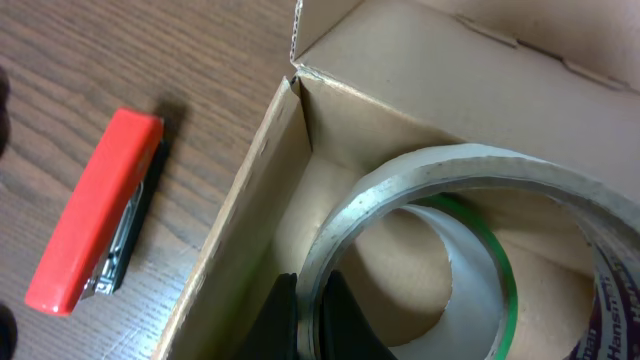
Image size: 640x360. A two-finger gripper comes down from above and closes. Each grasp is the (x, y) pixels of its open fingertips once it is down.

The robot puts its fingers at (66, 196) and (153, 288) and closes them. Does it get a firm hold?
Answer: Yes

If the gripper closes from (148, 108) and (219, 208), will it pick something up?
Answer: No

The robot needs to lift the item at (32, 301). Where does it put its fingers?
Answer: [[67, 188], [187, 210]]

